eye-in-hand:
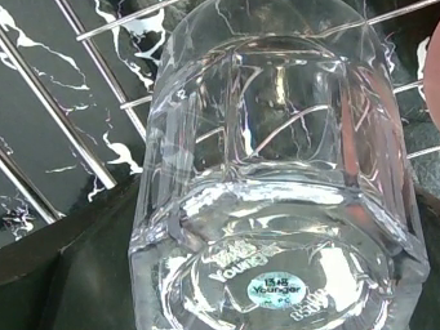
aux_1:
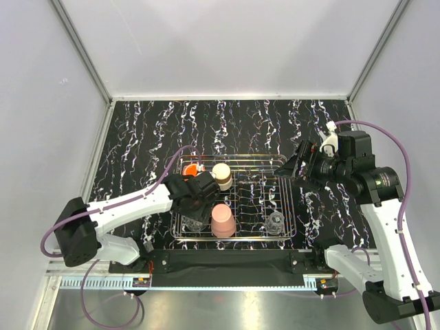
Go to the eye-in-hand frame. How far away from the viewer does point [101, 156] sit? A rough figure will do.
Maybe 24 centimeters.
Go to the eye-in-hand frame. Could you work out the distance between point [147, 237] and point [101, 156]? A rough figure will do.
Just about 15 centimeters.
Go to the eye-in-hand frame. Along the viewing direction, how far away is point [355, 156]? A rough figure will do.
Depth: 10 centimeters.
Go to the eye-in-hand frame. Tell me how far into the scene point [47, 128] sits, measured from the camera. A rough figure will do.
Around 24 centimeters.
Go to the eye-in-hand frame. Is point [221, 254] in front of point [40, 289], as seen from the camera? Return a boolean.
false
